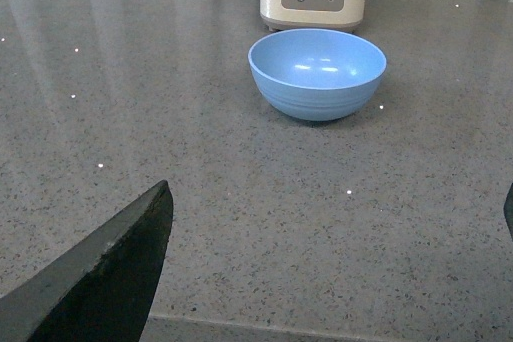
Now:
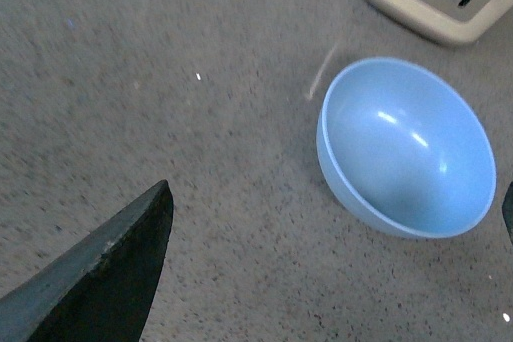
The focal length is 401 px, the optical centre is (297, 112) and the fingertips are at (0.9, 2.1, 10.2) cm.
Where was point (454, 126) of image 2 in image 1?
[352, 51]
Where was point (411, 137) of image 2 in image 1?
[327, 71]
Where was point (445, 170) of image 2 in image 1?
[357, 75]
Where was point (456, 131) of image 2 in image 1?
[354, 51]
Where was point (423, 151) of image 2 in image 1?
[339, 74]
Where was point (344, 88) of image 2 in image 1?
[263, 52]
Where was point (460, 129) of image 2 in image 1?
[355, 48]
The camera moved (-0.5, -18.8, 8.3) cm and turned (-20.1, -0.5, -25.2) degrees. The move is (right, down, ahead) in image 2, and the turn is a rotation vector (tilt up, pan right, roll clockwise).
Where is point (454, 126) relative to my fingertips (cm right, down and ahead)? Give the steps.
In image 1: (352, 51)
Lens distortion: small
Without the rotation = (352, 51) rotated by (20.1, 0.5, 25.2) degrees = (418, -67)
Disparity in y = -67 − 126 = -193 px
Pixels from centre = -67 − 112 = -179 px
Depth = (focal length × move down − pixels from centre × move ahead) ÷ disparity = (401 × (-18.8) − (-179) × 8.3) ÷ (-193) = (-7538.8 − (-1485.7)) ÷ (-193) = -6053.1 ÷ (-193) = 31.4 cm
Right of the camera = (x − centre x) × depth ÷ focal length = (454 − 297) × 31.4 ÷ 401 = 12.3 cm
Down from the camera = (y − centre y) × depth ÷ focal length = (126 − 112) × 31.4 ÷ 401 = 1.1 cm
Offset = (right, down, depth) − fingertips = (12.3, 1.1, 31.4) − (0.9, 2.1, 10.2) = (11.4, -1.0, 21.2) cm
Between the fingers? no
